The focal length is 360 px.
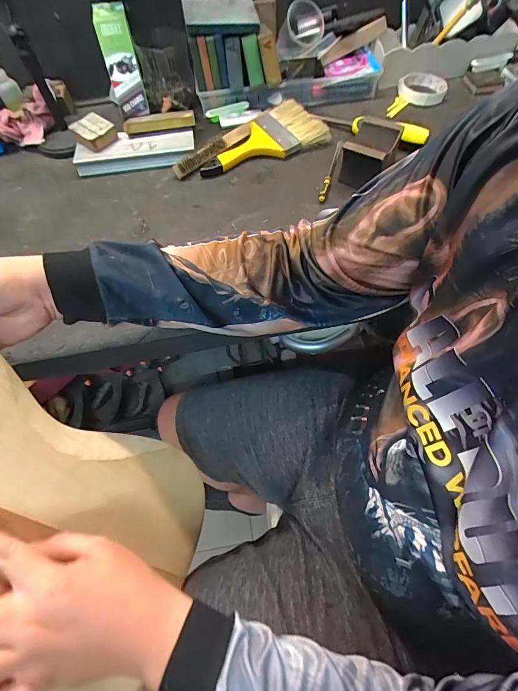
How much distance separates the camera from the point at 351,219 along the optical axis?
322mm

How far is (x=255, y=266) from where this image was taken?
0.37 m

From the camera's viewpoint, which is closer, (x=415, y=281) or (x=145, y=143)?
(x=415, y=281)

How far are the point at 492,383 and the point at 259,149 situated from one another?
1.741 ft

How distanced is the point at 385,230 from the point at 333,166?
35.8cm

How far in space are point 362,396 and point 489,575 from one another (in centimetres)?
23.2

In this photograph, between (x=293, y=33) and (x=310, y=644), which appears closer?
(x=310, y=644)

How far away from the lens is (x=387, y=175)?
321mm

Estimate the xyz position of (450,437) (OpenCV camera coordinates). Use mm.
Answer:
(157, 76, 293)

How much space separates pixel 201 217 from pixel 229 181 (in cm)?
9.3

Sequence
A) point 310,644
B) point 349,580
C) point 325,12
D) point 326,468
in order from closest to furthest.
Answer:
1. point 310,644
2. point 349,580
3. point 326,468
4. point 325,12

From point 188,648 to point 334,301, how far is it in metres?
0.33

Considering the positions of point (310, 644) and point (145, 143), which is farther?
point (145, 143)

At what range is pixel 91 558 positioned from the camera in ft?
0.97

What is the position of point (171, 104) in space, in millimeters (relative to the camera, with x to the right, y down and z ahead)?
(-170, -467, 690)

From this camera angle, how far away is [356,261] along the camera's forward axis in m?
0.32

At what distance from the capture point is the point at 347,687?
27.8cm

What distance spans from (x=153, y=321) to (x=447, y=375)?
28.5cm

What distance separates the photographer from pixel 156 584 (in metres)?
0.31

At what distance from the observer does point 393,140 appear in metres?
0.54

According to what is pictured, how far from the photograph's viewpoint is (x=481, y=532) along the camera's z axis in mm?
242

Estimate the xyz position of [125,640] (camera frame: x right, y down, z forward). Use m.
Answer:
(-0.103, 0.228, 0.275)

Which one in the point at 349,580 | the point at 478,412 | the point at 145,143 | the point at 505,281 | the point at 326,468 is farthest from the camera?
the point at 145,143
